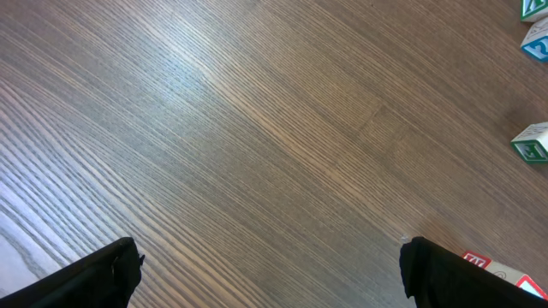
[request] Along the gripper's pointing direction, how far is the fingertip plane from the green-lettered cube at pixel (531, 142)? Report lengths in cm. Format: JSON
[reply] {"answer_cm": 18.0}
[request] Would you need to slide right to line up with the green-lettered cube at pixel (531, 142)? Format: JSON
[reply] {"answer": true}
